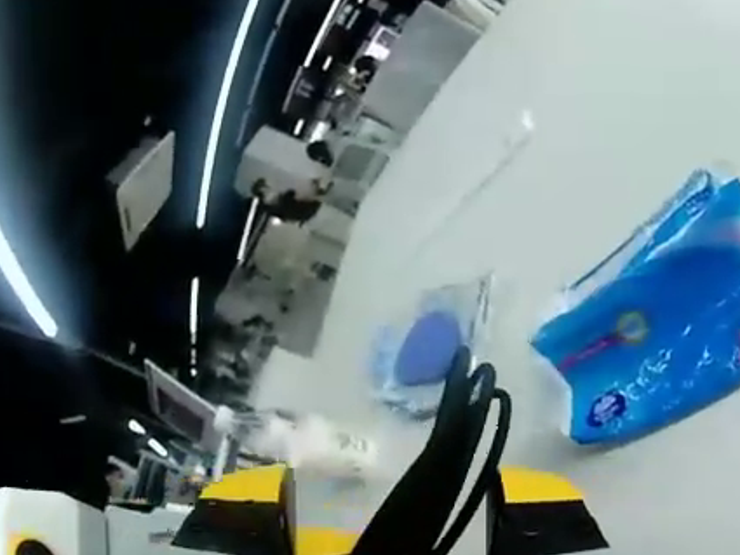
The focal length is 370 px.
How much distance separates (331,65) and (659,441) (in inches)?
147.63

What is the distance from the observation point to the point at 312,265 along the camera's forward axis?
16.313ft

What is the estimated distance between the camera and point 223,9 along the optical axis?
2778mm

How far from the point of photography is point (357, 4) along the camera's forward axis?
267.5 cm

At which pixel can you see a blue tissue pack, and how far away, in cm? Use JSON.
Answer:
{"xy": [676, 341], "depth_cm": 12.4}

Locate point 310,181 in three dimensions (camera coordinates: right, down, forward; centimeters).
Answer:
(-63.3, -102.9, 382.2)

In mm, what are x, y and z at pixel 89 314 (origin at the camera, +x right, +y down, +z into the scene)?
(-2961, 323, 3040)

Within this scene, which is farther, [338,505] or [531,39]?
[531,39]

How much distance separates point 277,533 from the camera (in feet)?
0.221

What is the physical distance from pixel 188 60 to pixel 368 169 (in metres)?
2.157

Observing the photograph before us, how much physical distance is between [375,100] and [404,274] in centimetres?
88.3

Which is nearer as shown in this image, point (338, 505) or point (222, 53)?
point (338, 505)

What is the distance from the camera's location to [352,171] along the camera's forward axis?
10.213 ft

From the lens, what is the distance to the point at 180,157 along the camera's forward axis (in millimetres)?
3601

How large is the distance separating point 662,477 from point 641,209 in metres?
0.155

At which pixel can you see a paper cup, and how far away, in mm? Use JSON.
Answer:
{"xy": [322, 448], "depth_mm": 344}

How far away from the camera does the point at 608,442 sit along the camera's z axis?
0.462 feet

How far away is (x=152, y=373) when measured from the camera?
761mm

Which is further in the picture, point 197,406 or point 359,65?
point 359,65

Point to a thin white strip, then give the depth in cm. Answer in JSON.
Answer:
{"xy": [476, 185], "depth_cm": 43.4}
